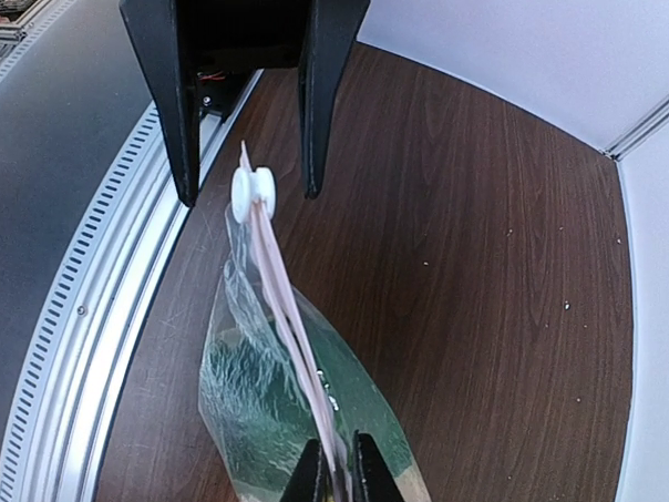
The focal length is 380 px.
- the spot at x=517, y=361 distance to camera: 42.8 cm
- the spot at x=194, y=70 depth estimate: 13.3 cm
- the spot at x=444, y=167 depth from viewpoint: 50.8 cm
